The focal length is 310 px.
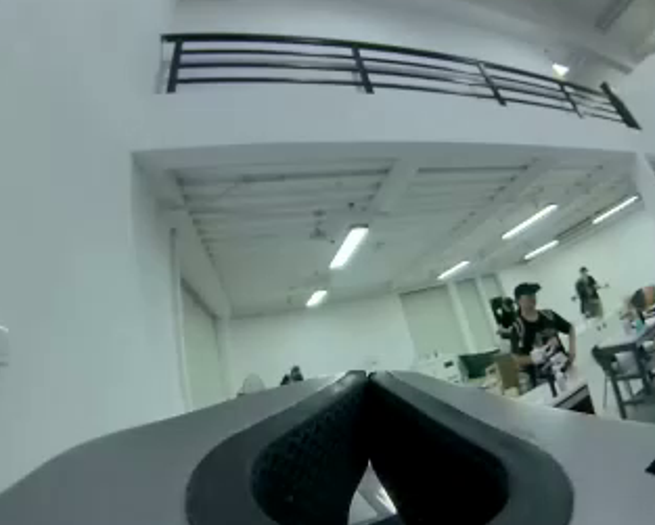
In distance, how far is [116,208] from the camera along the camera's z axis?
1398 millimetres

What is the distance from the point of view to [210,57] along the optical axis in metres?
2.113

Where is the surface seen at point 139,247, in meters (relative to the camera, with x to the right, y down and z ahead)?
(-1.100, -0.063, 1.737)

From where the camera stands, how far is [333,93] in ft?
6.486

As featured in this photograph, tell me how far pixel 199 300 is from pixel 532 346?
4.249 m

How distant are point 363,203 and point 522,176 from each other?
1983 mm

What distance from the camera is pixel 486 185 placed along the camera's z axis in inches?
135.29

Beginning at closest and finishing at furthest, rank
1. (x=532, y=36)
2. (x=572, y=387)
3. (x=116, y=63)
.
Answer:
(x=116, y=63), (x=572, y=387), (x=532, y=36)

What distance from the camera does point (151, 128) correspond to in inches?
64.30

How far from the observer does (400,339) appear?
6866mm

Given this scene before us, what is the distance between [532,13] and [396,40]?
8.897 ft

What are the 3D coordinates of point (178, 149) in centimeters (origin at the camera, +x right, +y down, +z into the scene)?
(-85.7, -62.1, 165.9)

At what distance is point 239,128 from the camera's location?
5.753ft

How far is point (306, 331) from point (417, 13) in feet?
19.335

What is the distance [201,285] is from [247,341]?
237.2 cm

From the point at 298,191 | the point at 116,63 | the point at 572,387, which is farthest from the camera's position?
the point at 298,191

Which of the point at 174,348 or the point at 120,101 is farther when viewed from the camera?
the point at 174,348

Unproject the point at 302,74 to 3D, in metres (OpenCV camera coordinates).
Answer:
(-0.223, -1.478, 2.233)

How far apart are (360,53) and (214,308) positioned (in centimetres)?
446.7

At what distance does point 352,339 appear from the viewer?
666.3 cm

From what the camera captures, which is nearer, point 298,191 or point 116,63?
point 116,63

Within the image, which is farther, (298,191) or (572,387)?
(298,191)

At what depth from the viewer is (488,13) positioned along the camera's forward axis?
3241 mm
